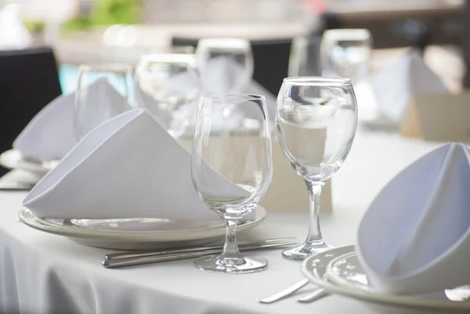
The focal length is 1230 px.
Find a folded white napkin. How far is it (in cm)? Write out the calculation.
Location: (125, 177)
Edges: (36, 184), (244, 191)
Size in pixels = √((244 − 36)² + (191 − 184)²) = 208 px
Real size ≈ 22.3 cm
Distance = focal length × real size ÷ size in pixels = 1230 × 22.3 ÷ 208 = 131.9 cm
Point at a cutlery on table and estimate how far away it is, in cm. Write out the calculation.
Location: (182, 255)
Edges: (101, 263), (295, 242)
Size in pixels = √((295 − 101)² + (263 − 242)²) = 195 px
Real size ≈ 19.9 cm
Distance = focal length × real size ÷ size in pixels = 1230 × 19.9 ÷ 195 = 125.5 cm
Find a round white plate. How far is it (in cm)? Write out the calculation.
Location: (140, 232)
Edges: (20, 218), (255, 225)
Size in pixels = √((255 − 20)² + (225 − 218)²) = 235 px
Real size ≈ 24.5 cm
Distance = focal length × real size ÷ size in pixels = 1230 × 24.5 ÷ 235 = 128.2 cm
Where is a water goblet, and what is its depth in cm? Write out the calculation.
Location: (315, 140)
Edges: (305, 257), (318, 77)
Size in pixels = √((318 − 305)² + (257 − 77)²) = 180 px
Real size ≈ 18.4 cm
Distance = focal length × real size ÷ size in pixels = 1230 × 18.4 ÷ 180 = 125.7 cm
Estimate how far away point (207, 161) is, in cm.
119.6
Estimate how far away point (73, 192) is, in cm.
130.1
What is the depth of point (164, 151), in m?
1.32
